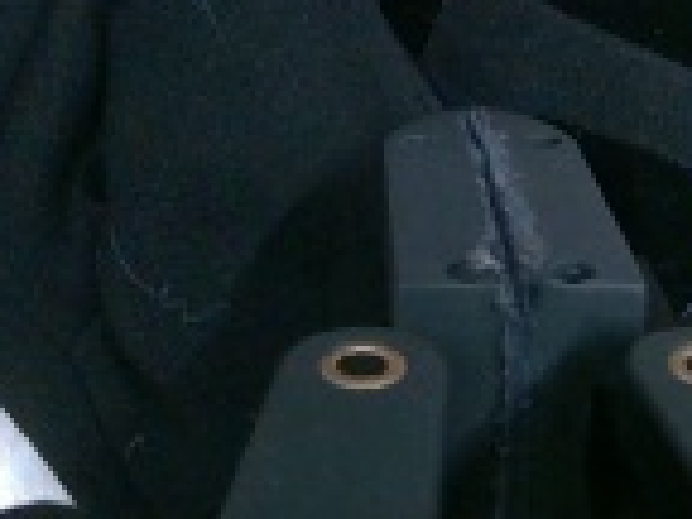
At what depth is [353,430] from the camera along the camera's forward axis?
0.066 m

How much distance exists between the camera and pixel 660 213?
0.093 meters

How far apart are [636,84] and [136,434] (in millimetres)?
55

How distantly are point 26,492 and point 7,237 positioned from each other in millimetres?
22

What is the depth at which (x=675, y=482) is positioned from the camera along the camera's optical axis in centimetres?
6.6

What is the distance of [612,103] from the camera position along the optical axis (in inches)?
3.77

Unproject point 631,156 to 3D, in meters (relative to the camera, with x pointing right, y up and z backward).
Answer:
(0.026, 0.010, -0.094)

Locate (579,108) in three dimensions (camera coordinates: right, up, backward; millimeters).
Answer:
(22, 14, -96)

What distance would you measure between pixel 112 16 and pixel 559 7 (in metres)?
0.044

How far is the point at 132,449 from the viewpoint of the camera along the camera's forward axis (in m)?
0.091

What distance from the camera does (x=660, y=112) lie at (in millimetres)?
95

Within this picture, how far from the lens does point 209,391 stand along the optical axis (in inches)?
3.55

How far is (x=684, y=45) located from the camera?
0.096m

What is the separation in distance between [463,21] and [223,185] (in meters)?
0.029

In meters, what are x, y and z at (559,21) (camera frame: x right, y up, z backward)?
(0.021, 0.023, -0.099)

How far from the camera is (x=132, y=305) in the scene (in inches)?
3.65

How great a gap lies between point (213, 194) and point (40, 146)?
17mm
